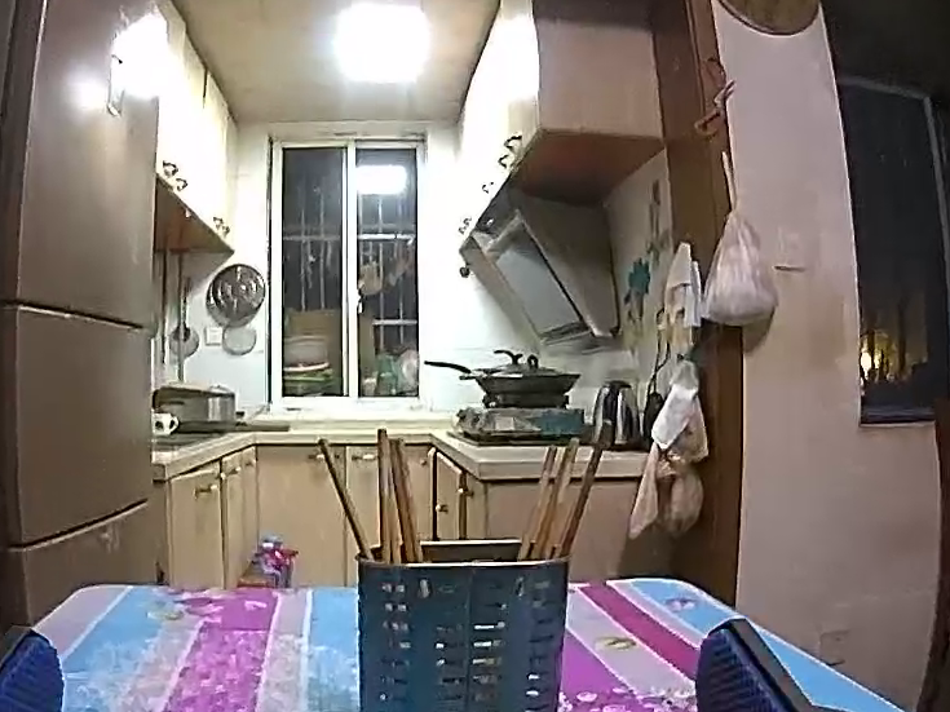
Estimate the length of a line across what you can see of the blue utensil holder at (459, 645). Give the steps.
True size ≈ 14.2 cm
Edge pixels: (360, 648), (561, 644)
Apparent size = √((561 - 360)² + (648 - 644)²) = 201 px
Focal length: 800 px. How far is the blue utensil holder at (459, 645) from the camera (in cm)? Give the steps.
Distance from the camera = focal length · true size / apparent size = 800 · 14.2 / 201 = 56.5 cm
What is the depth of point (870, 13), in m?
1.82
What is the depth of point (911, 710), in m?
1.74
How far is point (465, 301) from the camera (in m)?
3.90
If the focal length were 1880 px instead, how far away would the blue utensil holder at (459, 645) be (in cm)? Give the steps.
Distance from the camera = focal length · true size / apparent size = 1880 · 14.2 / 201 = 132.8 cm
